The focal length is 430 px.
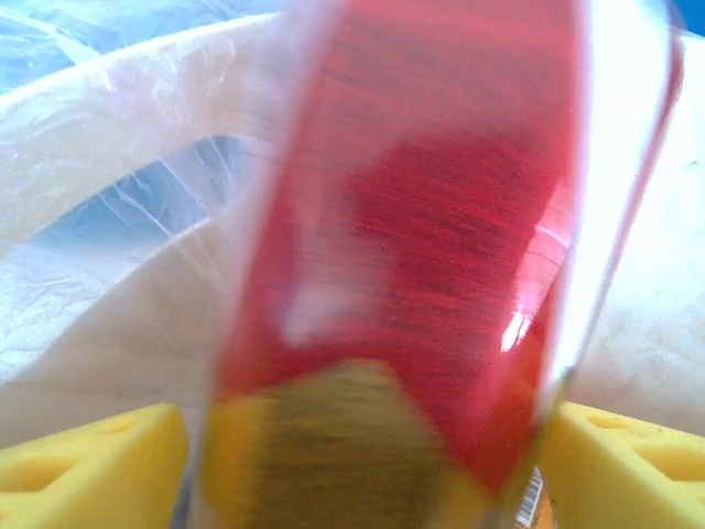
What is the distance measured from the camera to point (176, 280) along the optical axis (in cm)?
13.4

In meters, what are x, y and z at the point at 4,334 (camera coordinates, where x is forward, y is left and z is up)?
(0.093, 0.076, -0.015)

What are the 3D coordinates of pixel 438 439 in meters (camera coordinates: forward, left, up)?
(0.081, -0.016, -0.033)

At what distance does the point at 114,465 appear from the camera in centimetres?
6.9

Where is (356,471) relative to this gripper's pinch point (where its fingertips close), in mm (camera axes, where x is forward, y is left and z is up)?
(-16, 1, -2)

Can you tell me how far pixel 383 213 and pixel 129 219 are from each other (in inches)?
2.74

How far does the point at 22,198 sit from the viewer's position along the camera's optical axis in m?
0.084

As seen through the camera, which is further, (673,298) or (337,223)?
(673,298)

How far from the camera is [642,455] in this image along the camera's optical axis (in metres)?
0.068

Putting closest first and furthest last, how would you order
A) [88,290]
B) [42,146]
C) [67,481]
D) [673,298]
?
[67,481] < [42,146] < [88,290] < [673,298]

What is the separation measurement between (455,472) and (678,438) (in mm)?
38

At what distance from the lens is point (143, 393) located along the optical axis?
0.141m

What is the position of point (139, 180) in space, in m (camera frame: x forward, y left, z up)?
(0.106, 0.053, 0.021)

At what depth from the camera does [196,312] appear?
14.8 cm

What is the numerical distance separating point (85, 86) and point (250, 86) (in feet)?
0.124

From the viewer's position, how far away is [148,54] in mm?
92

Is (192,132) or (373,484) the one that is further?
(192,132)

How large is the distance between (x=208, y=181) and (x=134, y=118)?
2.9 centimetres

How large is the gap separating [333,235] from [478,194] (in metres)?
0.029

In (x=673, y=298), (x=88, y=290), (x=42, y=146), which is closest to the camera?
(x=42, y=146)

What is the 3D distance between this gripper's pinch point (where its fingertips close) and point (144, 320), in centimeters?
7.7

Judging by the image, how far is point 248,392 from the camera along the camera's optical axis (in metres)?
0.078

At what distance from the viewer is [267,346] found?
0.254ft

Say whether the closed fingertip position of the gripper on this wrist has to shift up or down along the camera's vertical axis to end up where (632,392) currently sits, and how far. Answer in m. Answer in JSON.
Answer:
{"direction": "down", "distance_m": 0.022}

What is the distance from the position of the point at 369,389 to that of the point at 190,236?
3.11 inches

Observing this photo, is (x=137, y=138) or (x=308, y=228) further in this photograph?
(x=137, y=138)

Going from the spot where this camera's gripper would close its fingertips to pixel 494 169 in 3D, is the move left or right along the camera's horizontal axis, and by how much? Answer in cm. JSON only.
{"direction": "right", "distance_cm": 2.6}
